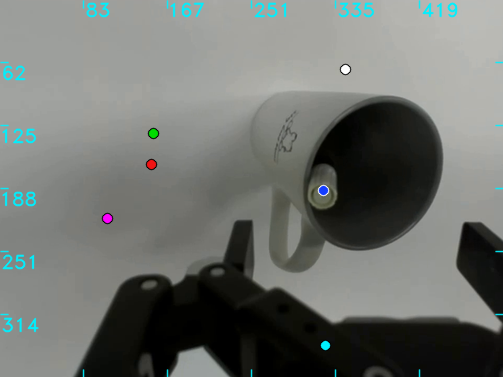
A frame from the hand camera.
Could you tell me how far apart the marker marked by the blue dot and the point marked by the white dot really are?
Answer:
roughly 6.7 inches
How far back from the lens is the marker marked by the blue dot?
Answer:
roughly 6.9 inches
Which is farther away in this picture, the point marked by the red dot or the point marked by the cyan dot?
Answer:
the point marked by the red dot
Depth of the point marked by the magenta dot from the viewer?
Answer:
roughly 11.6 inches
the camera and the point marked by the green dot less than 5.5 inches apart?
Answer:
no
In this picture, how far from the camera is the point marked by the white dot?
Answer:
roughly 12.0 inches
